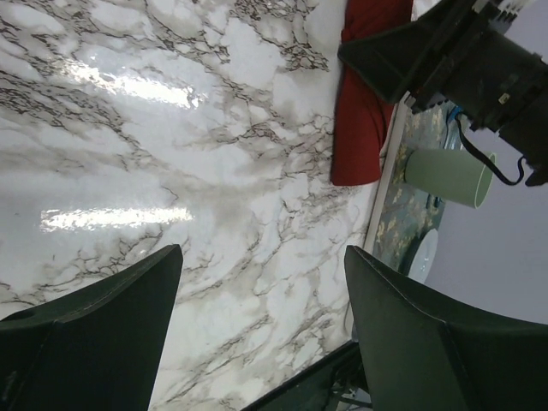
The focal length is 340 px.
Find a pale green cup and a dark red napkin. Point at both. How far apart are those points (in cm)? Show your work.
Pale green cup: at (454, 175), depth ≈ 45.7 cm
Dark red napkin: at (362, 115), depth ≈ 32.4 cm
Difference across the image ≈ 16.7 cm
Depth difference = 45.7 − 32.4 = 13.3 cm
Distance = √(difference across the image² + depth difference²) = √(16.7² + 13.3²) = 21.3 cm
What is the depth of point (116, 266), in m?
0.219
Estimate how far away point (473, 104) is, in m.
0.262
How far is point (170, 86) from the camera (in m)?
0.211
